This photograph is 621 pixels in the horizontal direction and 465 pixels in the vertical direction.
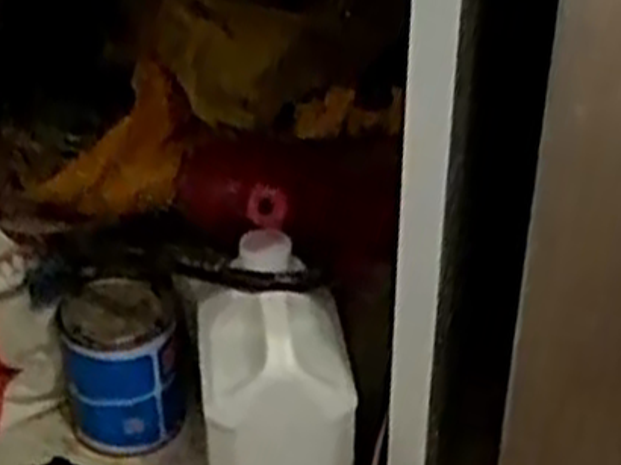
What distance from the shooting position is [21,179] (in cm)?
104.9

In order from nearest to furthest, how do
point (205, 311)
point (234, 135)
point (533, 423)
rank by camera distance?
point (533, 423)
point (205, 311)
point (234, 135)

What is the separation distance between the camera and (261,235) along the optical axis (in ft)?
2.640

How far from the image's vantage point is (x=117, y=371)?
949mm

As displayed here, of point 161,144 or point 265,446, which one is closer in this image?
point 265,446

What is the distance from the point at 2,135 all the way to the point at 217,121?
219 mm

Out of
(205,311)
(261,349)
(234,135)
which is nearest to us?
(261,349)

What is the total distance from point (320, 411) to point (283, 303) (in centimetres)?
7.5

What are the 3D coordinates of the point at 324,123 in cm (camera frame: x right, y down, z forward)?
(1.2, -9.1, 97.4)

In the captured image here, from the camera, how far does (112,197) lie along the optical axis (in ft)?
3.361

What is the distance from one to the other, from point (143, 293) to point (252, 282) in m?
0.168

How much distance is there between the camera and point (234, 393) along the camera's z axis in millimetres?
748

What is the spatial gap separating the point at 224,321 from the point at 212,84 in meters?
0.244

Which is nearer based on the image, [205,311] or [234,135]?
[205,311]

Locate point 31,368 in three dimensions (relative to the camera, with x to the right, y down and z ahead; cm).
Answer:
(-24.2, 11.8, 97.7)

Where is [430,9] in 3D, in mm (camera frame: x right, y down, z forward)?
(61, -113, 593)

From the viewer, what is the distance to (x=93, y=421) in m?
0.974

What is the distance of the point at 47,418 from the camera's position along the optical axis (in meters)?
0.989

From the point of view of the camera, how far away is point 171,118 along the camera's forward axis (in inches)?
37.71

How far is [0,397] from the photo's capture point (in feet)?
3.264

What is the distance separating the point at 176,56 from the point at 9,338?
279 millimetres

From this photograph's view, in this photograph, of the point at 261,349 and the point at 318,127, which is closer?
the point at 261,349

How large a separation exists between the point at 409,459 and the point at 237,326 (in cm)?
15.2
